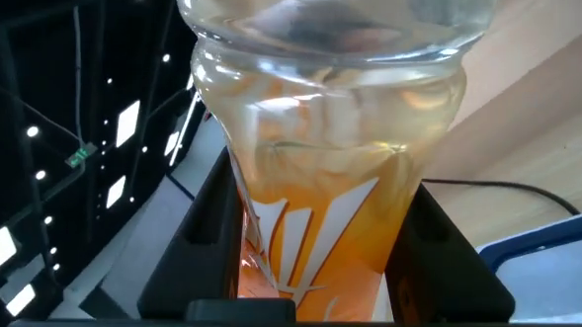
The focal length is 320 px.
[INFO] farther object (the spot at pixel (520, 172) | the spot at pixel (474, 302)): The spot at pixel (520, 172)
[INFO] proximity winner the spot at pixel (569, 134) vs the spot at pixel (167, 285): The spot at pixel (167, 285)
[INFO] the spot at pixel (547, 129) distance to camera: 13.2 inches
